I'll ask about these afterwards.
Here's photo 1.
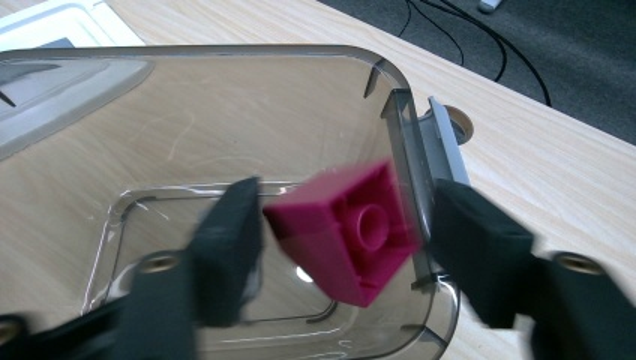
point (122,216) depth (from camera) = 26.7 centimeters
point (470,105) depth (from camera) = 33.7 centimeters
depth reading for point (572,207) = 28.6 centimeters
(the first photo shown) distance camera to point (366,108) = 19.7 centimeters
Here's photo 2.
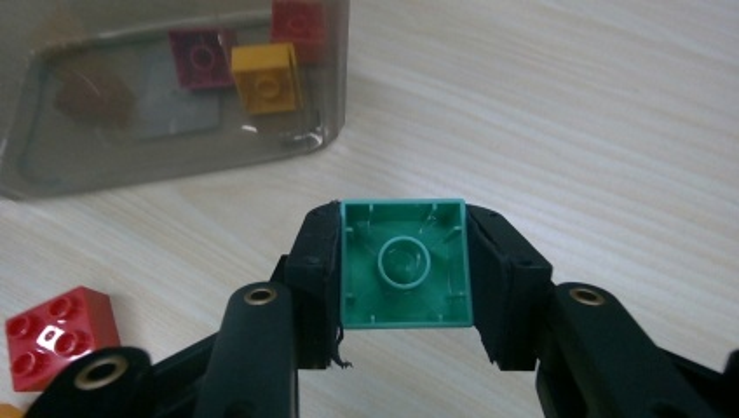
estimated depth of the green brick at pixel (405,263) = 9.4 centimeters
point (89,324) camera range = 15.9 centimeters
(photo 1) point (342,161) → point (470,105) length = 17.4 centimeters
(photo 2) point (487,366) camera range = 16.9 centimeters
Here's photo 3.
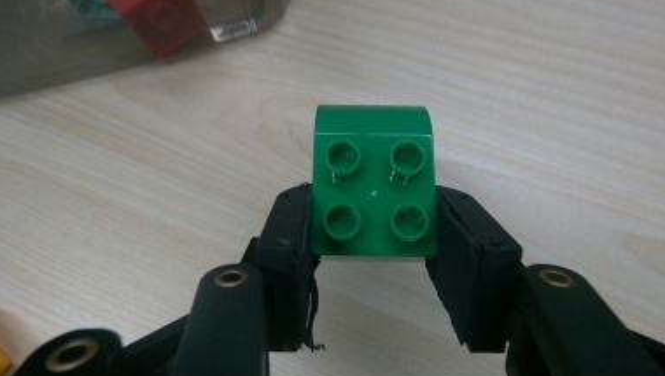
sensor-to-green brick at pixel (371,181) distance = 9.6 centimeters
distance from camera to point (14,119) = 18.9 centimeters
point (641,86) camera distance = 18.1 centimeters
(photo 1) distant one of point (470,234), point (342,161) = point (342,161)
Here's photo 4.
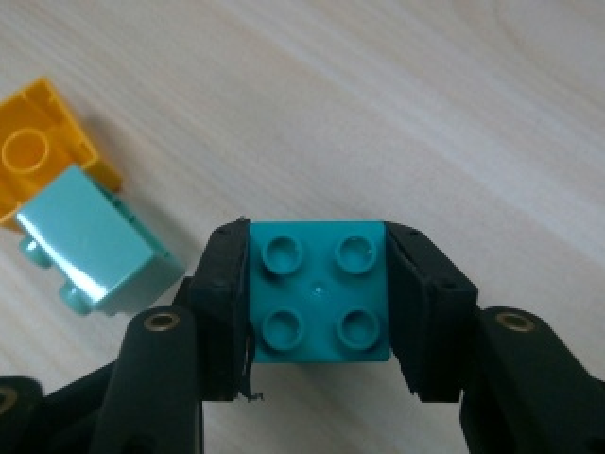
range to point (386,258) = 9.4 centimeters
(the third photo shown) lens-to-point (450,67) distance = 18.9 centimeters
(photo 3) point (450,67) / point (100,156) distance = 17.4 centimeters
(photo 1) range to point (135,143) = 23.7 centimeters
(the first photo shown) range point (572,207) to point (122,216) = 38.7 centimeters
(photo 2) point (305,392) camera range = 16.5 centimeters
